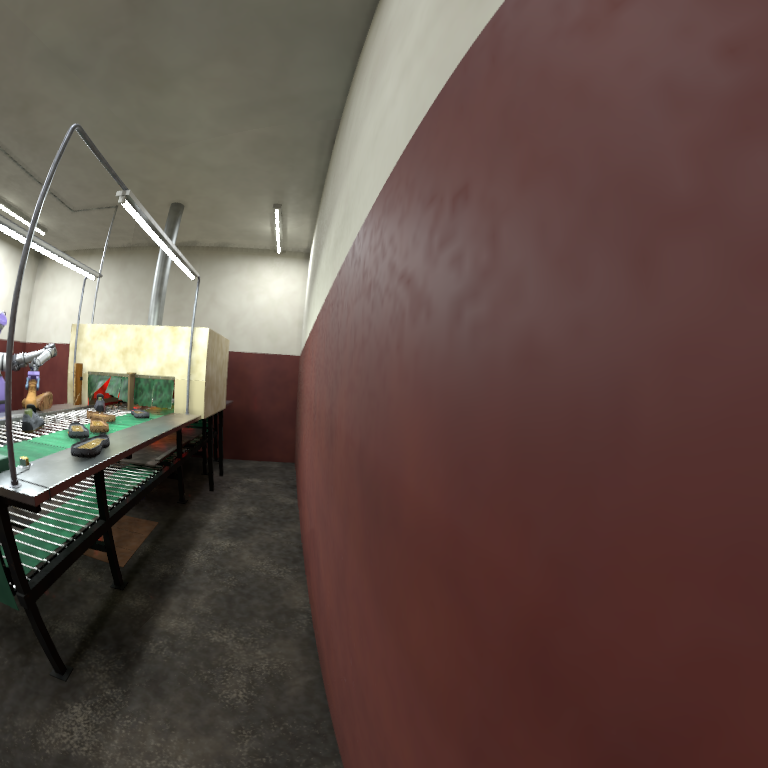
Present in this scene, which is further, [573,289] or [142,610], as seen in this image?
[142,610]

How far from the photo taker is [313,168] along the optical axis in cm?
221.2

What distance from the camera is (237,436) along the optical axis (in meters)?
3.911

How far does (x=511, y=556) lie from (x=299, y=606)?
1627 mm

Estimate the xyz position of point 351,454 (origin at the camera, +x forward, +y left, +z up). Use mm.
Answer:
(483, 47, -102)

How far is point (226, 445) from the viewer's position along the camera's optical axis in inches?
152.46

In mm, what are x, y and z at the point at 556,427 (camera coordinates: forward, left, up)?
(112, -63, -16)

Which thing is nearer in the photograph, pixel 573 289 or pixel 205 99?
pixel 573 289

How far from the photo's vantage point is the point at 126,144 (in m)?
1.510

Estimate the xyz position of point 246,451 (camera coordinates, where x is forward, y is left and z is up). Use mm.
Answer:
(3944, 1718, -843)

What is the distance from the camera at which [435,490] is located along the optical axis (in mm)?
207

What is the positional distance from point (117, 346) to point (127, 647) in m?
2.214

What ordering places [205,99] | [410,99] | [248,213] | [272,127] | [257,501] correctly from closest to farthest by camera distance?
[410,99]
[205,99]
[272,127]
[257,501]
[248,213]

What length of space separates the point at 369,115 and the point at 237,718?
1713 mm

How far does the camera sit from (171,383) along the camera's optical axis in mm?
2259

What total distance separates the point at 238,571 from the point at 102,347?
205.9 centimetres

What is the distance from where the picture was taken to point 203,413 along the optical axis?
7.683ft

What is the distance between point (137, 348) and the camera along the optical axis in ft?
7.128

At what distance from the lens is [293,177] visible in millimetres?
2330

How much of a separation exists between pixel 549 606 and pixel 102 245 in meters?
5.329

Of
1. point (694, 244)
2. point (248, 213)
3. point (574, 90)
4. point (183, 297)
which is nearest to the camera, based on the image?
point (694, 244)

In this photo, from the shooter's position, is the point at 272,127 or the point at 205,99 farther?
the point at 272,127
